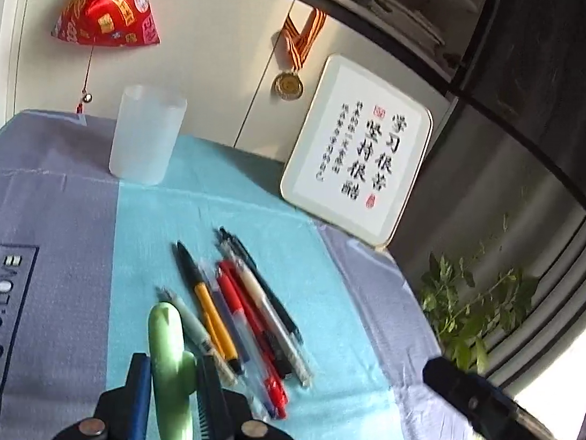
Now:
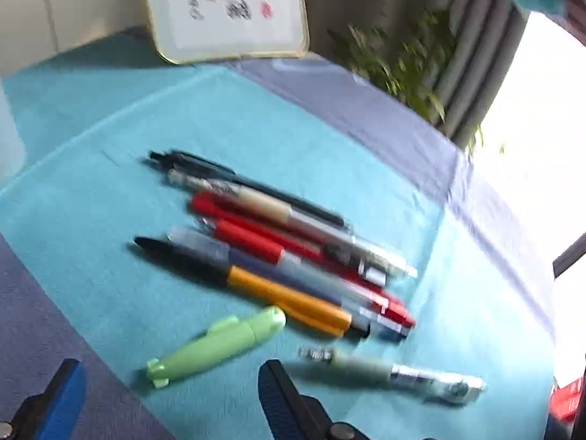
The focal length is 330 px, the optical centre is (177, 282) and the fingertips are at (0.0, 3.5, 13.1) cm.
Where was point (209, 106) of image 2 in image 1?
[279, 232]
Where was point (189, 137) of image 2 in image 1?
[250, 237]
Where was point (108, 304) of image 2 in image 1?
[137, 263]
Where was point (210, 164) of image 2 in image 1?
[246, 253]
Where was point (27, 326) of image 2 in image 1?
[92, 242]
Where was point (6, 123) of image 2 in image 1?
[164, 157]
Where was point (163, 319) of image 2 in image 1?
[154, 287]
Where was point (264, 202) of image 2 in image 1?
[254, 286]
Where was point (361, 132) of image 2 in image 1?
[368, 311]
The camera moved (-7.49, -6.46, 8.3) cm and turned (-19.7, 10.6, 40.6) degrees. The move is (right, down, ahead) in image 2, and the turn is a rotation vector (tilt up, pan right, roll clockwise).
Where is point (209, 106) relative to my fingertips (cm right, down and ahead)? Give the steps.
In image 1: (279, 232)
Lens distortion: large, but it mostly cancels out here
Without the rotation = (279, 232) rotated by (19.7, -10.6, -40.6) degrees = (124, 75)
Shift in x = 124 − 209 = -85 px
Pixels from centre = 124 − 177 = -53 px
Depth = (focal length × move right − pixels from centre × move ahead) ÷ shift = (330 × (-7.49) − (-53) × 8.3) ÷ (-85) = (-2471.7 − (-439.9)) ÷ (-85) = -2031.8 ÷ (-85) = 23.9 cm
Right of the camera ≈ 2.5 cm
Down from the camera ≈ -14.2 cm
From the fingertips = (right, down, depth) − fingertips = (2.5, -14.2, 23.9) − (0.0, 3.5, 13.1) = (2.5, -17.7, 10.8) cm
Between the fingers? no
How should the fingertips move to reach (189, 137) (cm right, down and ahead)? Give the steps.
In image 1: (250, 237)
Lens distortion: small
Without the rotation = (250, 237) rotated by (19.7, -10.6, -40.6) degrees = (103, 101)
Shift in x = 103 − 189 = -86 px
Pixels from centre = 103 − 177 = -74 px
Depth = (focal length × move right − pixels from centre × move ahead) ÷ shift = (330 × (-7.49) − (-74) × 8.3) ÷ (-86) = (-2471.7 − (-614.2)) ÷ (-86) = -1857.5 ÷ (-86) = 21.6 cm
Right of the camera ≈ 0.8 cm
Down from the camera ≈ -10.1 cm
From the fingertips = (right, down, depth) − fingertips = (0.8, -10.1, 21.6) − (0.0, 3.5, 13.1) = (0.8, -13.6, 8.5) cm
Between the fingers? no
